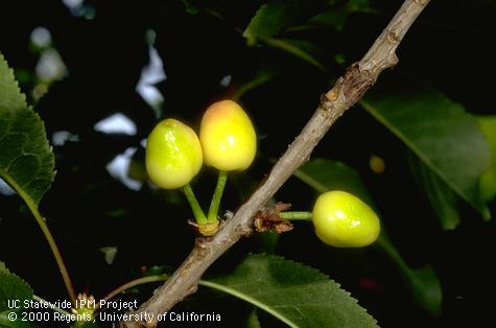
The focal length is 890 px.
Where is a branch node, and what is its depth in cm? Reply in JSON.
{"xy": [272, 219], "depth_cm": 23.0}
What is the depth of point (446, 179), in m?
0.311
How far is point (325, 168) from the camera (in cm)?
33.4
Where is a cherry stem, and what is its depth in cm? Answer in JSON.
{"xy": [217, 197], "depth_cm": 23.5}
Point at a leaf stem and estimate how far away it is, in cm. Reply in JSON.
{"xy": [134, 285], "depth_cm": 27.0}
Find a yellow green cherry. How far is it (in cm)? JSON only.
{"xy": [172, 154], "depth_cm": 22.8}
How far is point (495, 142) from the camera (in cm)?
33.4
